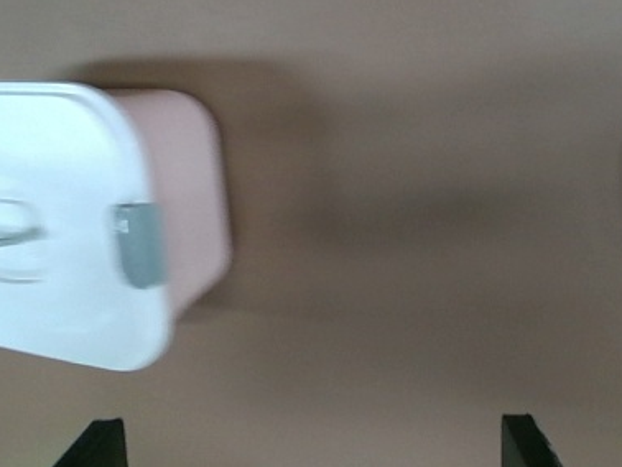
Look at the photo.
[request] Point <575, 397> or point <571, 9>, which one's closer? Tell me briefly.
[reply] I'd say point <571, 9>.
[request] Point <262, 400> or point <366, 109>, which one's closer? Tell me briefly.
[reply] I'd say point <366, 109>.
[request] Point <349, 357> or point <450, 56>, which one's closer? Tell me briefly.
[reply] I'd say point <450, 56>.
